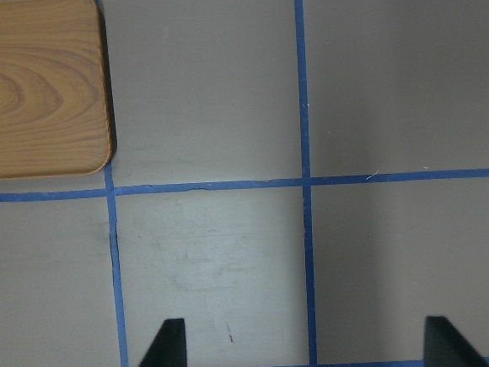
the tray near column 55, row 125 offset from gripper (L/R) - left by 27.7 cm
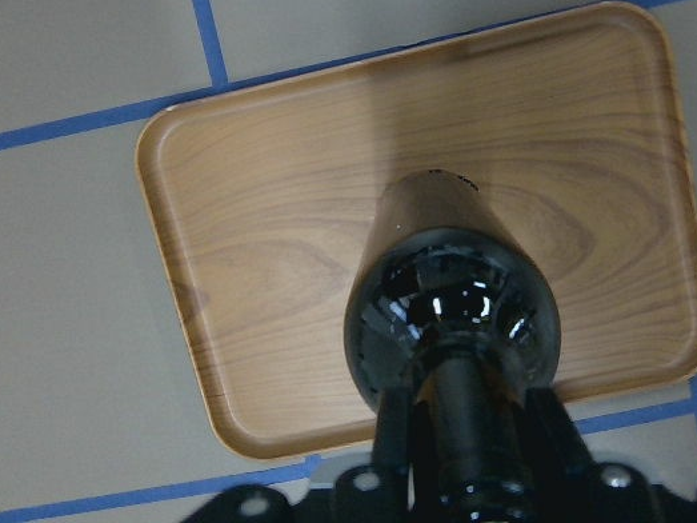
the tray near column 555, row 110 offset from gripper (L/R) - right by 6.5 cm
